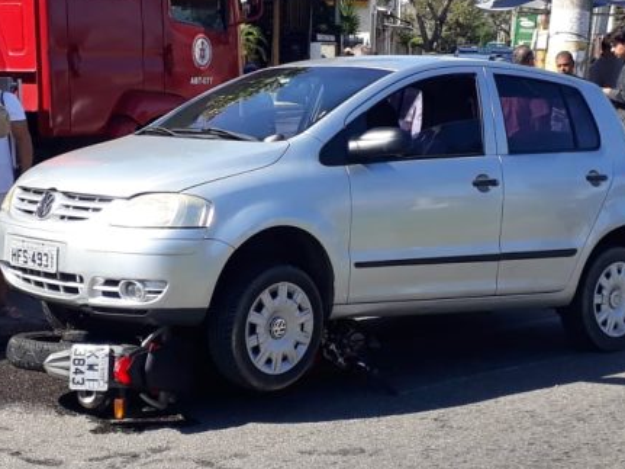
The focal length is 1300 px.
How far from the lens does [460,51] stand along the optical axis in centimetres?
3907

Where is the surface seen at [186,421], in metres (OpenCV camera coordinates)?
(-0.62, 0.92, 6.36)

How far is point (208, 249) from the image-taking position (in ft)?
20.2

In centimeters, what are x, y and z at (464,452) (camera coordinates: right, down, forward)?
(71, 101, 608)

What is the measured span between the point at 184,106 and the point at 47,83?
93.4 inches

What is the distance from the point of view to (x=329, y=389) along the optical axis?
7121mm

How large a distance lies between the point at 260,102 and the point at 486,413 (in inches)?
83.9

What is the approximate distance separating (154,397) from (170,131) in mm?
1748

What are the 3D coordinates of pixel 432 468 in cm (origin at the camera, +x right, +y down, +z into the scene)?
(54, 104, 582)

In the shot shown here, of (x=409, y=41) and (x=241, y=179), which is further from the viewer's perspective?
(x=409, y=41)

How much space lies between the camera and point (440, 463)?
19.3ft

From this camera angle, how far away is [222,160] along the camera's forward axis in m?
6.53

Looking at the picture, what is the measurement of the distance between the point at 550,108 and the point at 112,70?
3.80 meters

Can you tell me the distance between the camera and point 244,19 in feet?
37.6

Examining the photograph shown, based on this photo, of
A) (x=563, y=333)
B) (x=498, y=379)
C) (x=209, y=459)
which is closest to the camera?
(x=209, y=459)

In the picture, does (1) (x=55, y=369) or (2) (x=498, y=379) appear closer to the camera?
(1) (x=55, y=369)

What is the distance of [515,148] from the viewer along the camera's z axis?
765cm

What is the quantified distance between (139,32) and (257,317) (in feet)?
15.2

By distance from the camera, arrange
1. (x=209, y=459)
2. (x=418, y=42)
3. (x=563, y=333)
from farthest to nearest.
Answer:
(x=418, y=42)
(x=563, y=333)
(x=209, y=459)

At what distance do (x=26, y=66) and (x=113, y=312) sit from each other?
425 cm

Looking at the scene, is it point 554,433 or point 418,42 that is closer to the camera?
point 554,433

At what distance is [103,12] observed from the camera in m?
10.2

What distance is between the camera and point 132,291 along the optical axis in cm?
613
